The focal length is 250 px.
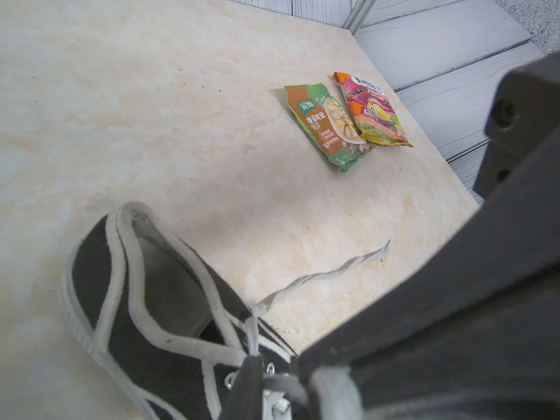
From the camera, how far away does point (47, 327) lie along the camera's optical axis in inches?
5.87

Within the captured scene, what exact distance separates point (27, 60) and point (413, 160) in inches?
22.37

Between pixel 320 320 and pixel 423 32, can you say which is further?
pixel 423 32

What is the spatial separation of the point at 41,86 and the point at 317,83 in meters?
0.39

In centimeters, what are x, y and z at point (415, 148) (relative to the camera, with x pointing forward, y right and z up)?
(53.8, 27.9, 11.9)

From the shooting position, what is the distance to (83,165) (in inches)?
8.05

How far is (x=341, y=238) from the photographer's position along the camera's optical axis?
31.2 centimetres

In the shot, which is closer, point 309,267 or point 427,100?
point 309,267

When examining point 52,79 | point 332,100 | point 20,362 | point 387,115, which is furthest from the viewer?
point 387,115

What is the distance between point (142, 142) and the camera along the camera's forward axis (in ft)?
0.79

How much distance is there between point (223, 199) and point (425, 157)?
471 millimetres

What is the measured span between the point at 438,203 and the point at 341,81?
27.3 cm

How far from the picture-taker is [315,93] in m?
0.42

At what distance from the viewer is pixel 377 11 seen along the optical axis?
26.35 inches

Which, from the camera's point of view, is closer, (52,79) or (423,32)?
(52,79)

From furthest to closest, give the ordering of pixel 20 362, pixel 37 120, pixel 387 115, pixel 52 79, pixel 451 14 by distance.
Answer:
pixel 451 14, pixel 387 115, pixel 52 79, pixel 37 120, pixel 20 362

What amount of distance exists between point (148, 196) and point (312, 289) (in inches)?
6.98

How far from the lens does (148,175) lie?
22.8cm

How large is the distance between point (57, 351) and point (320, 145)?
1.110 feet

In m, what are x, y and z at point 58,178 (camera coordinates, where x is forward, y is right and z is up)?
(0.191, -0.174, 0.023)

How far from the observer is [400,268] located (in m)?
0.34

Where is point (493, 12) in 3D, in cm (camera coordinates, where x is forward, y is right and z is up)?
(53.4, 42.5, 36.9)

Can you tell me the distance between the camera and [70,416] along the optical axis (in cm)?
13.7
